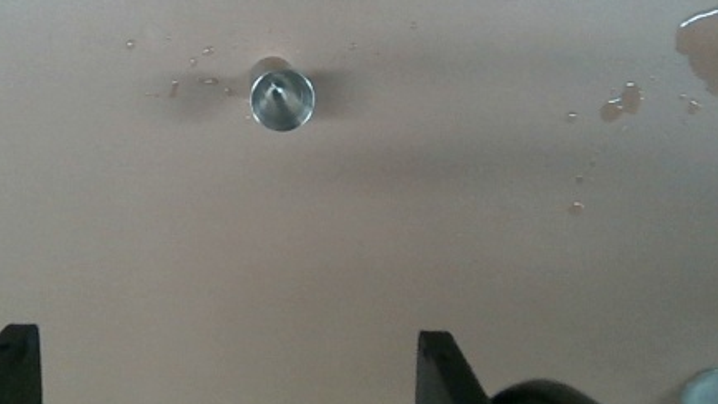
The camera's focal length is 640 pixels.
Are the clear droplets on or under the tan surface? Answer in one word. On
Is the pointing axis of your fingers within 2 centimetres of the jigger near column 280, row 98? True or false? False.
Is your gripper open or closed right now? It is open.
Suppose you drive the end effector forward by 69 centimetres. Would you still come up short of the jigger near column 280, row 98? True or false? False.
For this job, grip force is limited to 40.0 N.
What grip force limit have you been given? 40.0 N
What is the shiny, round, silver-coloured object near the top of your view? It looks like a small metal cup, possibly a jigger, seen from above.
